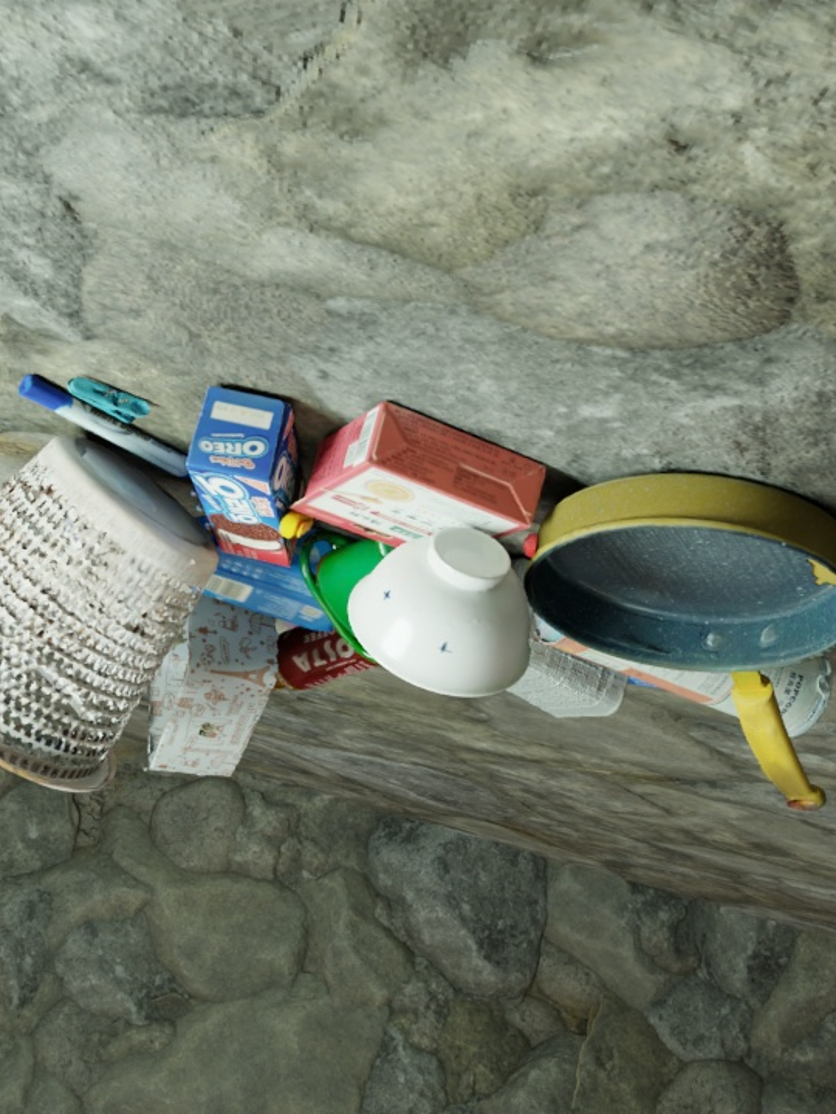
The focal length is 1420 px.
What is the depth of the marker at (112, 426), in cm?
99.5
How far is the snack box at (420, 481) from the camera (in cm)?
89.1
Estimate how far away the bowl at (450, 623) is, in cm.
86.4
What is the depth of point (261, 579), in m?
1.110
